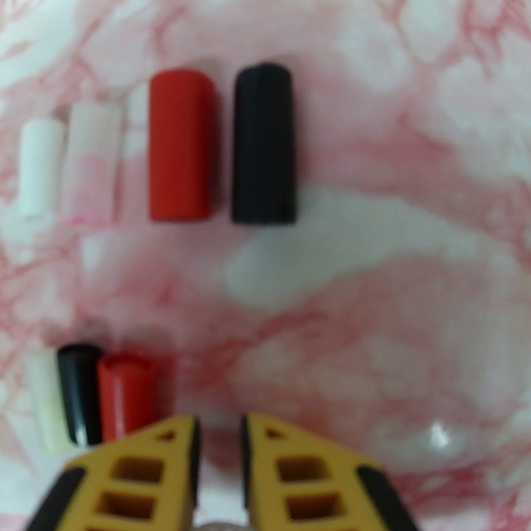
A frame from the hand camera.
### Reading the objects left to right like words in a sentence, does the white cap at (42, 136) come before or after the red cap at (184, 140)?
before

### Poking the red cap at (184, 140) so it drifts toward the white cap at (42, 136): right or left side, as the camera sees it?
right

